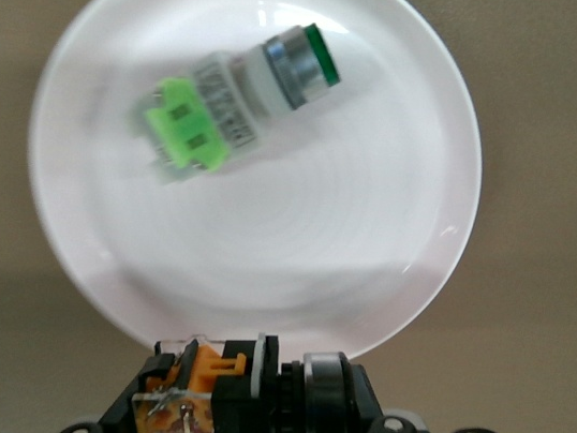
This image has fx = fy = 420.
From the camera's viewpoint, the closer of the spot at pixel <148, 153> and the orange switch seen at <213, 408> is the orange switch seen at <213, 408>.
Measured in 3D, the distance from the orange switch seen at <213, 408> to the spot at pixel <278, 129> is 113mm.
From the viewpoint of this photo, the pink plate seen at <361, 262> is 199mm away.
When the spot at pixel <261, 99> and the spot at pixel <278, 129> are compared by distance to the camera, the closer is the spot at pixel <261, 99>.
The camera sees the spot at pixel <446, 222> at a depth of 182mm.
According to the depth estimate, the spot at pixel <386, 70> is 167mm from the camera.
